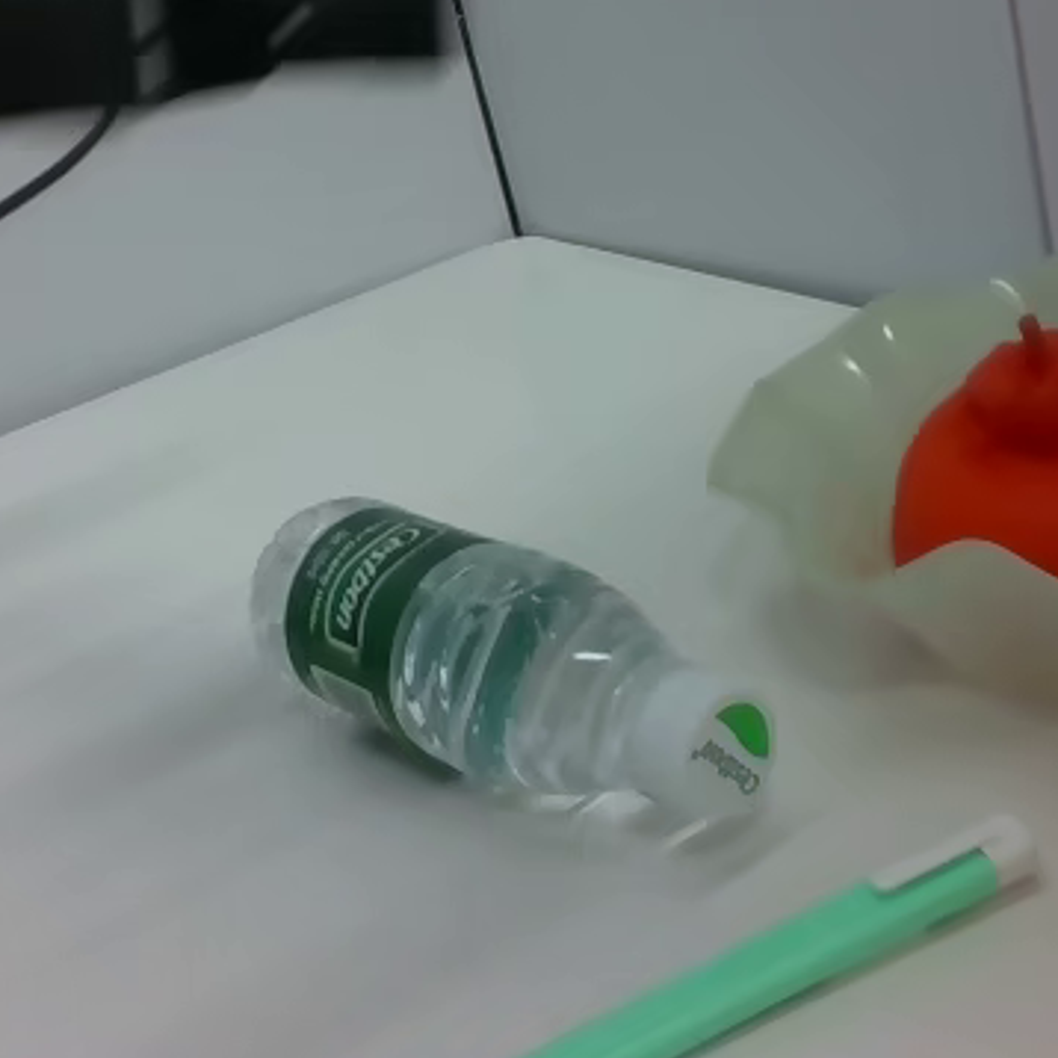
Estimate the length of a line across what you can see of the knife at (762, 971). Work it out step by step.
True size ≈ 1.5 cm
Endpoints: (747, 941), (781, 1007)
Size in pixels = √((781 - 747)² + (1007 - 941)²) = 74 px
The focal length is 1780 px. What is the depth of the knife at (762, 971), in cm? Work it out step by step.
Depth = focal length · true size / size in pixels = 1780 · 1.5 / 74 = 36.1 cm
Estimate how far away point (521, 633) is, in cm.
44.5
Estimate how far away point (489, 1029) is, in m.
0.39
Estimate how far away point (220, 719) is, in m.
0.55
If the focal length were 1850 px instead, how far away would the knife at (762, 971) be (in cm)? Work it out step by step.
Depth = focal length · true size / size in pixels = 1850 · 1.5 / 74 = 37.5 cm
